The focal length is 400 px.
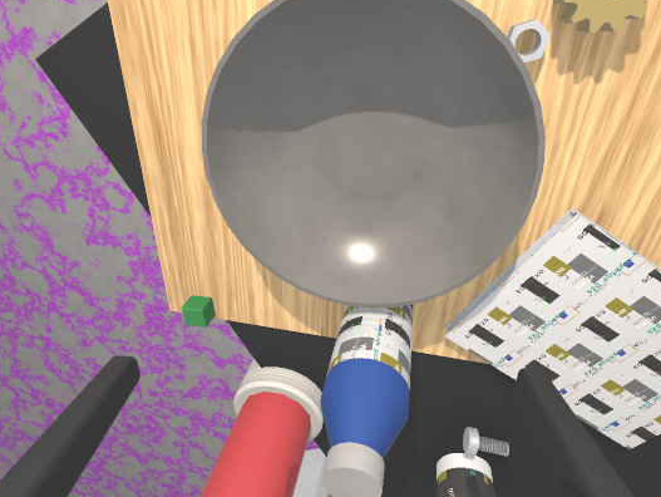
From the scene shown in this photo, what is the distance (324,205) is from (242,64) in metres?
0.106

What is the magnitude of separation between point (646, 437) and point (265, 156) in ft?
1.228

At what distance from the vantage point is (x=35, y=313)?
165.8 centimetres

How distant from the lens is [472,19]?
175mm

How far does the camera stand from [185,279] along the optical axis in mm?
355

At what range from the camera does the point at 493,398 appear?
13.91 inches

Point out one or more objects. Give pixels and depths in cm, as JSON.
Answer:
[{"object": "bottle", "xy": [365, 399], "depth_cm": 21.9}, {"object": "cube", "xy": [198, 311], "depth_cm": 34.4}, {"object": "book", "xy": [606, 333], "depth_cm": 28.4}, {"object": "bolt", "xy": [482, 443], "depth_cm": 36.4}, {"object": "bowl", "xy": [373, 139], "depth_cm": 25.6}, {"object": "nut", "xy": [539, 34], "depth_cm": 20.4}]

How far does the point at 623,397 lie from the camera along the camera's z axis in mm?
310

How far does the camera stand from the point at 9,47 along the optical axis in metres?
1.104

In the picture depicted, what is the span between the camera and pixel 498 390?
34.8 centimetres

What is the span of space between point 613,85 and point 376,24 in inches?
5.40

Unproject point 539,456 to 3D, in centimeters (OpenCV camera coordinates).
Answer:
(19.7, 19.4, 37.8)

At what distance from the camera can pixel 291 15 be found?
197mm

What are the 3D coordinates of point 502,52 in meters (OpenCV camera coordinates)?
(0.079, -0.091, 0.180)
